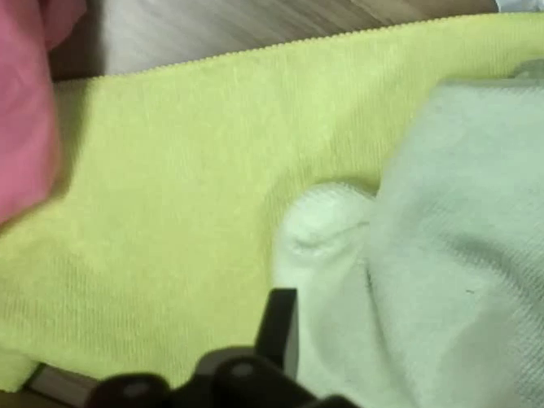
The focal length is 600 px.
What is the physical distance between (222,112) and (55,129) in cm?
6.9

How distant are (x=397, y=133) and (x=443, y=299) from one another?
78 millimetres

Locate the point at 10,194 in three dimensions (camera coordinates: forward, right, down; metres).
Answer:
(0.269, -0.109, -0.004)

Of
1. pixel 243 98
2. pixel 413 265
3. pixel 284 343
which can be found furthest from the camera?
pixel 243 98

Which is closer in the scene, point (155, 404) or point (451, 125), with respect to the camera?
point (155, 404)

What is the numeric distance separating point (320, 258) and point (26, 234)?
13.5 cm

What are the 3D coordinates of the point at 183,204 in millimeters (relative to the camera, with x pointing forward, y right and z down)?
(281, -40, 0)

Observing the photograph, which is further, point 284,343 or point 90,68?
point 90,68

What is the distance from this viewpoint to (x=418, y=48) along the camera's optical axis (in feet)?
0.85

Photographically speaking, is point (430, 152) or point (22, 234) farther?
point (22, 234)

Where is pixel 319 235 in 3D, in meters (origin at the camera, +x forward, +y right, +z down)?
(0.260, 0.021, 0.014)

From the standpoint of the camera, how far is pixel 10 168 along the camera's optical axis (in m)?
0.26

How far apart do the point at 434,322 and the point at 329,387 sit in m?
0.07

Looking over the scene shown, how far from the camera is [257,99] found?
270 mm

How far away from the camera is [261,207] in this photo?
0.911ft

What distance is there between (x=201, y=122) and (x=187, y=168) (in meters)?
0.02

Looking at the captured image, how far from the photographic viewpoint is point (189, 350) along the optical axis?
29.2cm

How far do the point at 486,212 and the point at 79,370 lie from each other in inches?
7.53

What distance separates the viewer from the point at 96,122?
0.28 m

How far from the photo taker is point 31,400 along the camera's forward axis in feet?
1.01

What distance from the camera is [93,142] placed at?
27.9cm

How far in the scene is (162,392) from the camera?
0.11 m

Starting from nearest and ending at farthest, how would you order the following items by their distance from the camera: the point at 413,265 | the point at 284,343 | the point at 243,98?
the point at 284,343
the point at 413,265
the point at 243,98
